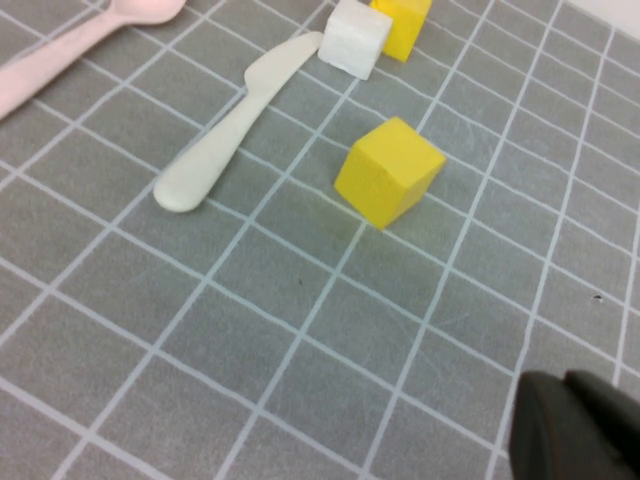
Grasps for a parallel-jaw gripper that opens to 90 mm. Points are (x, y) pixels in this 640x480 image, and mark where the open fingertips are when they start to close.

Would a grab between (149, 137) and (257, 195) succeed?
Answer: Yes

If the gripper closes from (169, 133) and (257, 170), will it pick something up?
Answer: Yes

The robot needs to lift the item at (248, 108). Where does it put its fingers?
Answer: [[177, 135], [250, 174]]

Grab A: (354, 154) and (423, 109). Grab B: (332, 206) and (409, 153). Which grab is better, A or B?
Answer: B

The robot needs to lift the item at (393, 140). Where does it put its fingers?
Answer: [[341, 150], [423, 221]]

